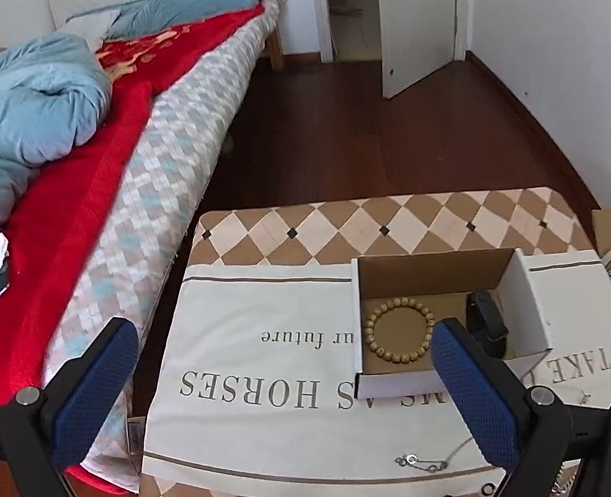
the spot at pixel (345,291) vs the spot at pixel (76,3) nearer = spot at pixel (345,291)
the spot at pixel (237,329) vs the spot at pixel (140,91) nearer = spot at pixel (237,329)
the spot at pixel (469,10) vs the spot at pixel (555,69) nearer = spot at pixel (555,69)
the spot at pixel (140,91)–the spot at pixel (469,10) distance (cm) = 198
